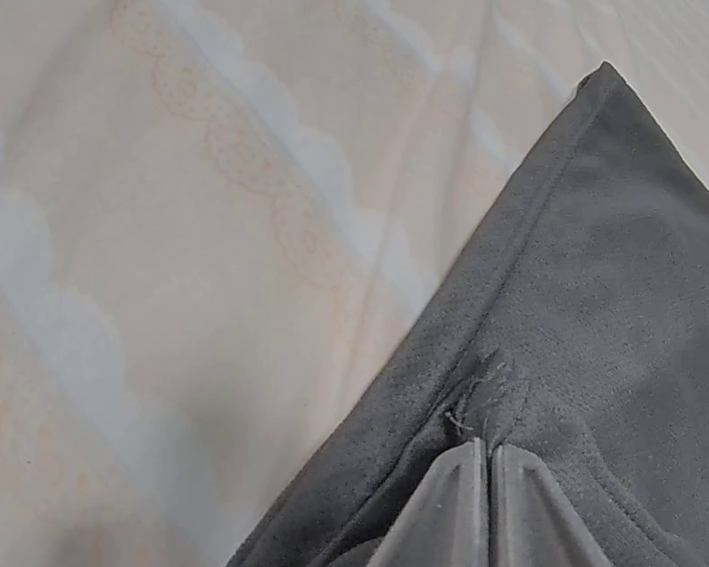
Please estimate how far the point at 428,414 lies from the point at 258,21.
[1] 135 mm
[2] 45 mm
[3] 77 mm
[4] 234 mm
1

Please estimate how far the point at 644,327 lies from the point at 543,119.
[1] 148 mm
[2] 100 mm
2

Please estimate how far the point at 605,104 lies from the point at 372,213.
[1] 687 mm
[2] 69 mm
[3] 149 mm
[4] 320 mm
3

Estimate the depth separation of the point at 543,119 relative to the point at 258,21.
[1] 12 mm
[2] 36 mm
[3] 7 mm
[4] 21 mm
2

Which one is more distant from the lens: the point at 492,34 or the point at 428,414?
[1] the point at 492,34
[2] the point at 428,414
1

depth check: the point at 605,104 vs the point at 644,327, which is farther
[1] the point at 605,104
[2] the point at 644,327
1

